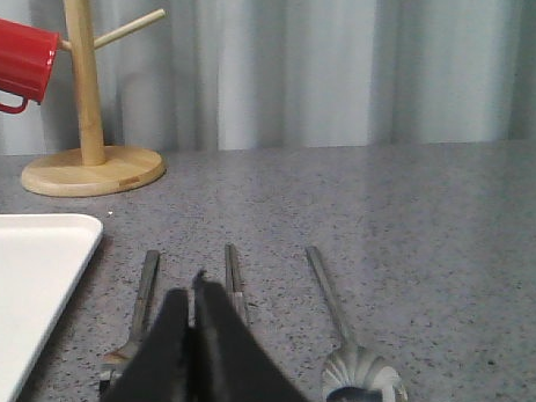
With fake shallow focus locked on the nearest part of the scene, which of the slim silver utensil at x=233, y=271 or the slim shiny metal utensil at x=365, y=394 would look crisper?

The slim shiny metal utensil

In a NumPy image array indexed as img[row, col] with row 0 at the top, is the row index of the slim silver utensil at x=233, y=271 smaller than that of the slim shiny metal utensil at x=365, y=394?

Yes

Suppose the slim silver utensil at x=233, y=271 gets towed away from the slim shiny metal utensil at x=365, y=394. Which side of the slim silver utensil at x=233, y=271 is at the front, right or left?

Left

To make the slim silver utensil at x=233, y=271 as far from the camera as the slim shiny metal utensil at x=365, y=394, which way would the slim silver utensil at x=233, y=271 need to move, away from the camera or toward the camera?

Toward the camera

